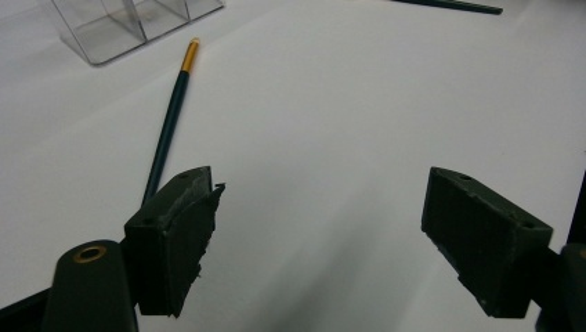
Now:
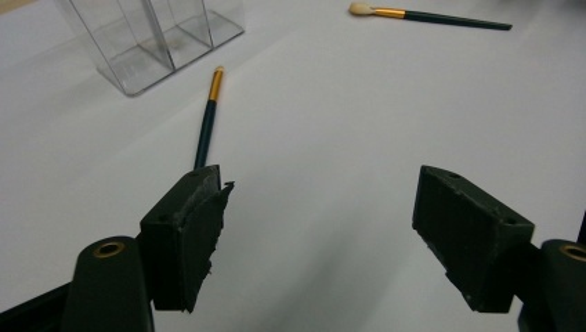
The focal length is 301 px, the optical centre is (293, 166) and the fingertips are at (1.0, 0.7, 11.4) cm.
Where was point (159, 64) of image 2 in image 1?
[130, 35]
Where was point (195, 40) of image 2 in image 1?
[171, 13]
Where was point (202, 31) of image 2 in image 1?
[178, 4]
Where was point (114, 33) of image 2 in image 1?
[81, 3]
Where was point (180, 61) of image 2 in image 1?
[152, 33]
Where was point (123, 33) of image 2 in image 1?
[92, 3]
